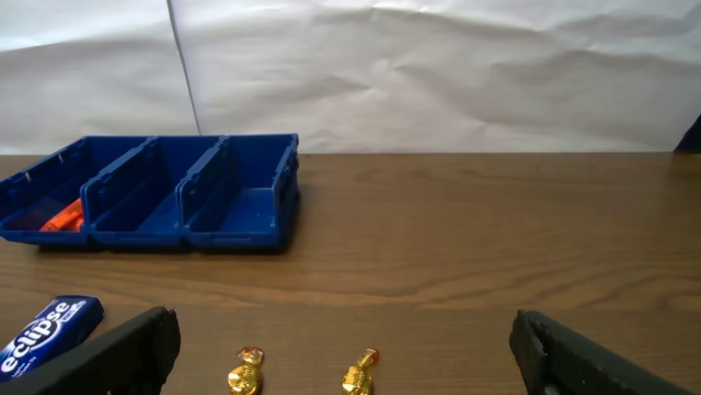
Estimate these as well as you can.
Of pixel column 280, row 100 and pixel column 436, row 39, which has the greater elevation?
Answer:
Pixel column 436, row 39.
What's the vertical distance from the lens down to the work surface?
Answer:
9.7 in.
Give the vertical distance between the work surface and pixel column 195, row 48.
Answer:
7.0 in.
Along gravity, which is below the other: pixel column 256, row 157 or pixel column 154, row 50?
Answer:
Pixel column 256, row 157.
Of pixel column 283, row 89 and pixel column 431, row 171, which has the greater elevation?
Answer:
Pixel column 283, row 89.
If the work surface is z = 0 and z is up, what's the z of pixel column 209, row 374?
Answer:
0.0 in.
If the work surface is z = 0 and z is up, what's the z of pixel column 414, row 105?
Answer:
3.5 in.
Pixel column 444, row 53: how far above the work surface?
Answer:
6.4 in.
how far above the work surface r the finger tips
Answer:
6.7 in.
